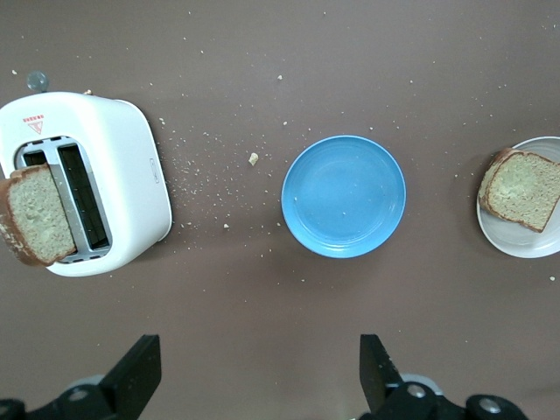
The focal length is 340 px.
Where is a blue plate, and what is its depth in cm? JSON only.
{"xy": [343, 190], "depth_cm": 55.4}
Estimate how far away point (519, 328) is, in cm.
61.3
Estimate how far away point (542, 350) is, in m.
0.622
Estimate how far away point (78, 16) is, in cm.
50.4
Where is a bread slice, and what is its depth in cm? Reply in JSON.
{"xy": [36, 232], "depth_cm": 36.1}
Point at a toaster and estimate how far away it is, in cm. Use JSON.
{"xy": [94, 140], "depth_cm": 38.8}
